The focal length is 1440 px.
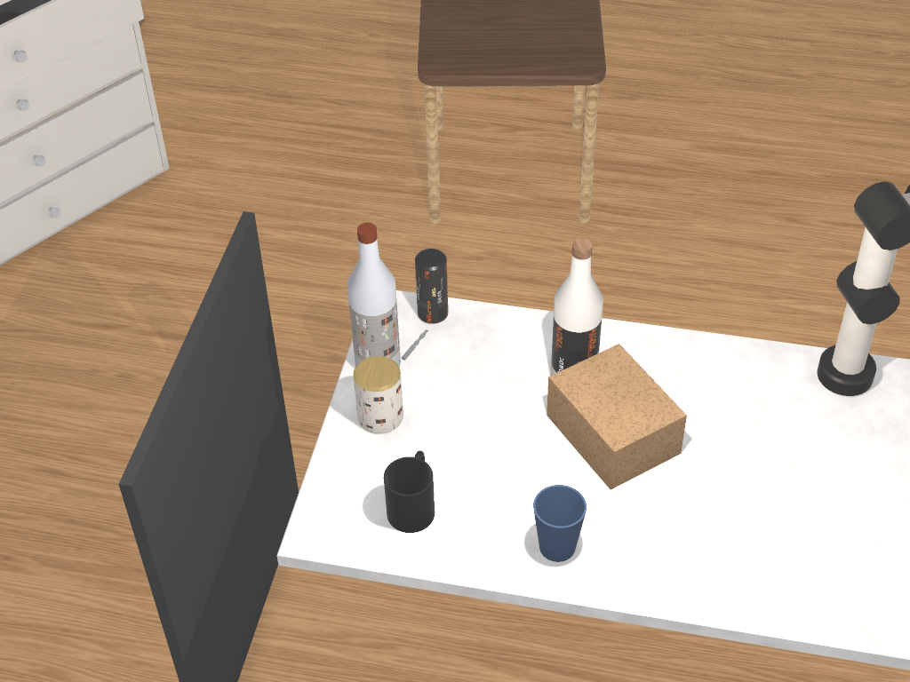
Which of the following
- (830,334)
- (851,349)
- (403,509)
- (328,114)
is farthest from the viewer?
(328,114)

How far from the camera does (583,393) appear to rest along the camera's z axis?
7.297 ft

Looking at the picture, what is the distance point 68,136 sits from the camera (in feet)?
11.521

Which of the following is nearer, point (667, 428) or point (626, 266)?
point (667, 428)

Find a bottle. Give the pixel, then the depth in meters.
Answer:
[577, 312], 2.209 meters

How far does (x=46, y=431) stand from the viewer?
3.217m

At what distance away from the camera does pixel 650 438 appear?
2177 millimetres

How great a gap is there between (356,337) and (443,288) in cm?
18.4

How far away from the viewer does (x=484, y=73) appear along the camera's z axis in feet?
10.939

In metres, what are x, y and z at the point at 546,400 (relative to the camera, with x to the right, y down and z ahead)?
(0.150, 0.098, 2.340)

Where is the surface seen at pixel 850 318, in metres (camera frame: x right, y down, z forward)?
(0.617, -0.035, 2.241)

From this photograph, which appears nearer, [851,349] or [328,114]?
[851,349]

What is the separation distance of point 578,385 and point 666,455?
0.576 feet

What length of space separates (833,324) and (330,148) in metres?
1.404

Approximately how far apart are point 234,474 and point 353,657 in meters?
0.493

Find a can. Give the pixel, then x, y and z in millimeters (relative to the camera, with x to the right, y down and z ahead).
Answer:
(379, 394), at (-118, 83, 2226)

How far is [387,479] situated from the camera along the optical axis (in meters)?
2.142

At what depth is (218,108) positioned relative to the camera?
4.006 meters

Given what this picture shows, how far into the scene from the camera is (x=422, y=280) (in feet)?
7.834
